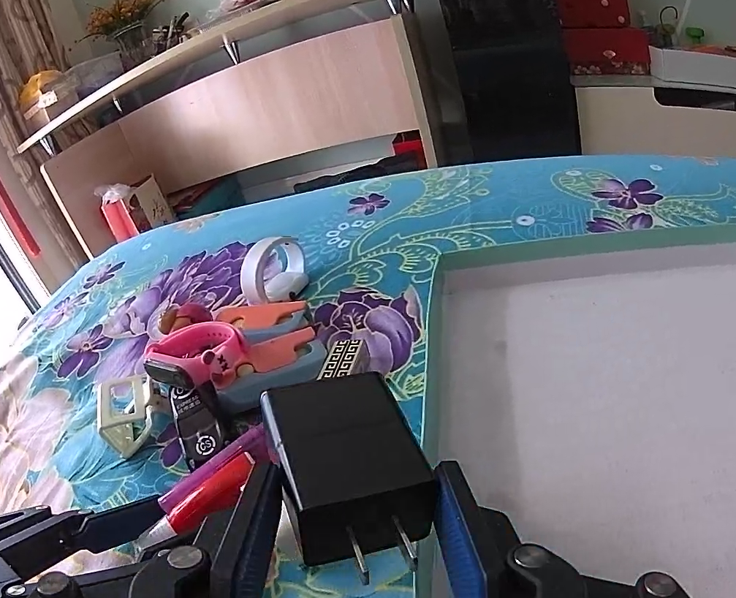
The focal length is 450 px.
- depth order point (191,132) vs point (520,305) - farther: Point (191,132)
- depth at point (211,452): 0.216 m
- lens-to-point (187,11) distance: 1.420 m
